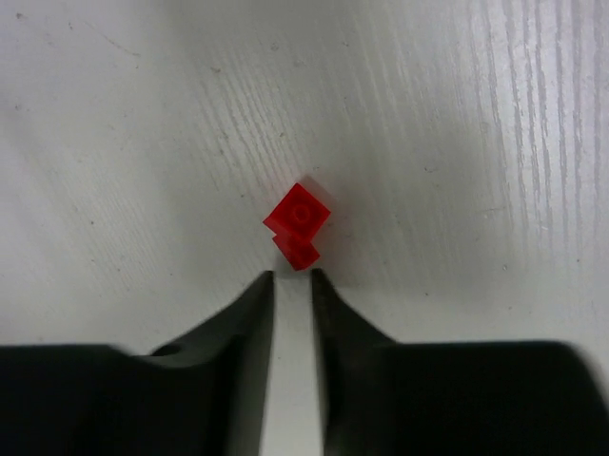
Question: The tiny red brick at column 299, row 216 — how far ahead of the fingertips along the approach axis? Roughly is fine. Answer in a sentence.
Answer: Counting only the direction the gripper points, the tiny red brick at column 299, row 216 is ahead of the jaw tips by 1 centimeter.

